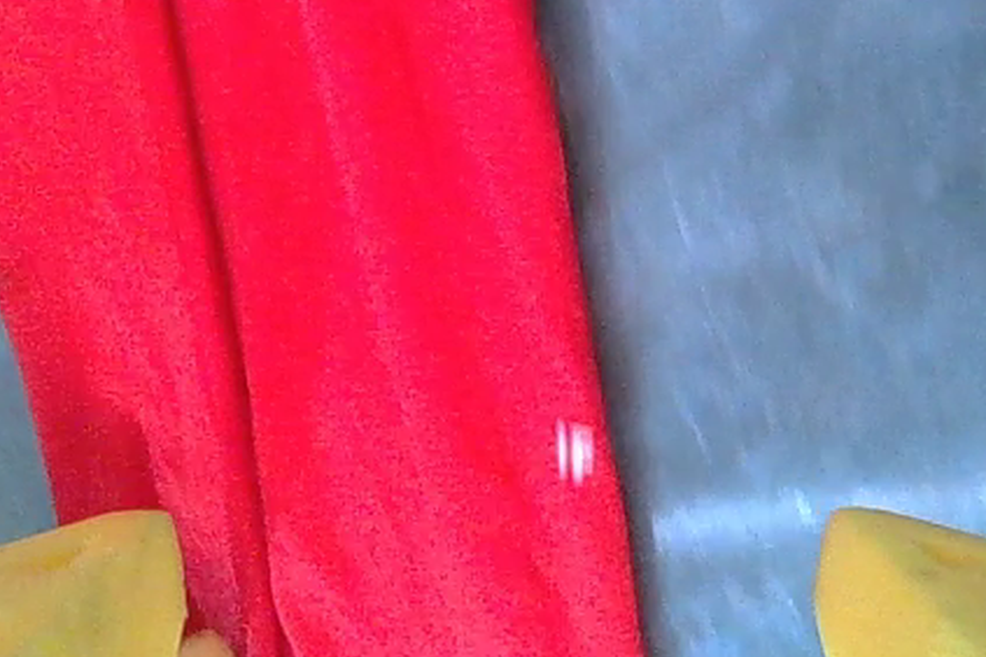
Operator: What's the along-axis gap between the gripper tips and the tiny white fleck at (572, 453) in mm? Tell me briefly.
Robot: Something like 90 millimeters.
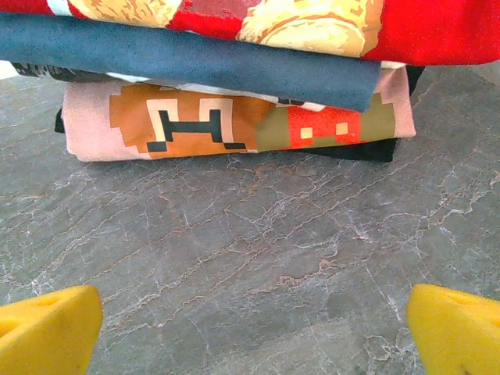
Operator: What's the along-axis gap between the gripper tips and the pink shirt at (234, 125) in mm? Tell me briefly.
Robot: Something like 112 millimeters.
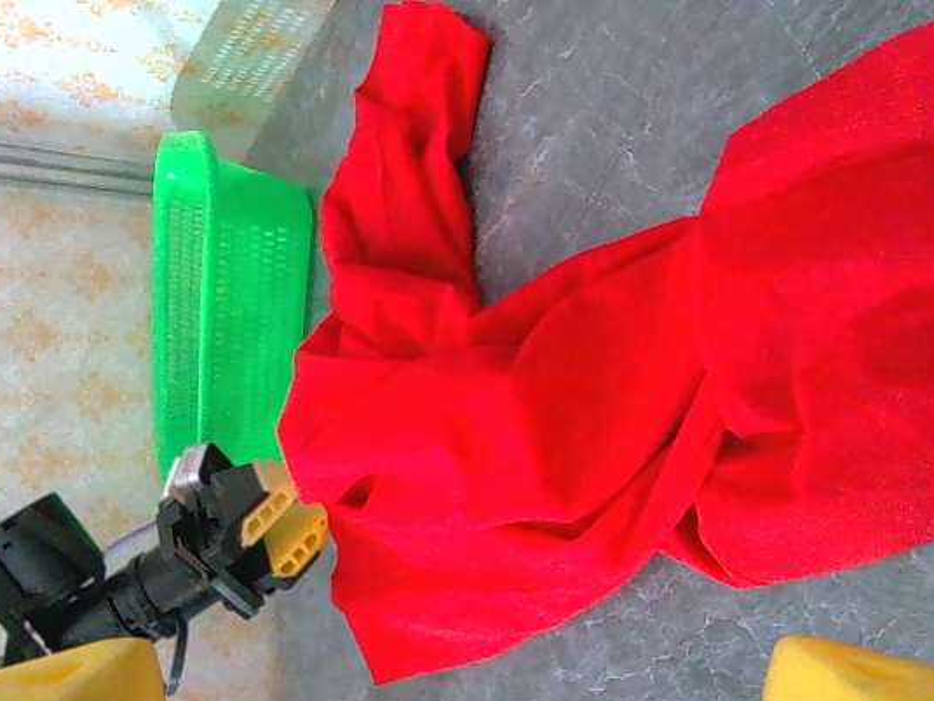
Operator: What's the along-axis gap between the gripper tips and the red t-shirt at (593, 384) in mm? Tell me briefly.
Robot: Something like 170 millimeters.
